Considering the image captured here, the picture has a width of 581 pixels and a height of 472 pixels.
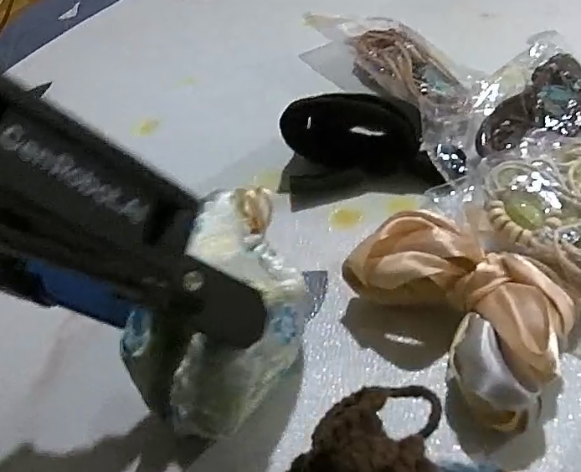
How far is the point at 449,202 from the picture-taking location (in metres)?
0.289

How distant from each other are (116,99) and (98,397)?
25.7 centimetres

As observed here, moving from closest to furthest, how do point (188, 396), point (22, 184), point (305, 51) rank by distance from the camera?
point (22, 184) → point (188, 396) → point (305, 51)

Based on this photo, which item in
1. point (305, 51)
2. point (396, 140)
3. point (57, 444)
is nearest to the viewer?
point (57, 444)

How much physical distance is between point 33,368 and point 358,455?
19.7cm

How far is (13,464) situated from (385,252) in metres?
0.178

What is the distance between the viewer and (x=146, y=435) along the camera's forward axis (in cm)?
23.2

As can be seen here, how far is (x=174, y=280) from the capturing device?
0.453 ft

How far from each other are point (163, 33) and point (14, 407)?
1.167ft

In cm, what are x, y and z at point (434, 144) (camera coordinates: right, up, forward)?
(7.0, 4.7, 30.3)

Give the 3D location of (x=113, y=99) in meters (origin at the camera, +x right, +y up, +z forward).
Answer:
(-0.131, 0.105, 0.442)

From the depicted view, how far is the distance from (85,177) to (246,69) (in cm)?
32.8

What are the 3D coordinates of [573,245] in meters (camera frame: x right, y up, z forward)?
(0.109, 0.000, 0.227)

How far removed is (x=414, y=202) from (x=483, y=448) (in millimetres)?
134

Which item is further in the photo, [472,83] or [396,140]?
[472,83]

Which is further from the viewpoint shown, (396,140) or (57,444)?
(396,140)

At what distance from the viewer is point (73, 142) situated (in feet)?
0.383

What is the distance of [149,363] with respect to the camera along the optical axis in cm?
18.2

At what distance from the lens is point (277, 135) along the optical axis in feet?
1.186

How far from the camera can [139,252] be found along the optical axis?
0.126 meters

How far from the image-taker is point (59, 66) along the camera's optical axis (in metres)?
0.517

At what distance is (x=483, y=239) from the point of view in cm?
23.9

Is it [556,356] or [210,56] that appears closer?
[556,356]
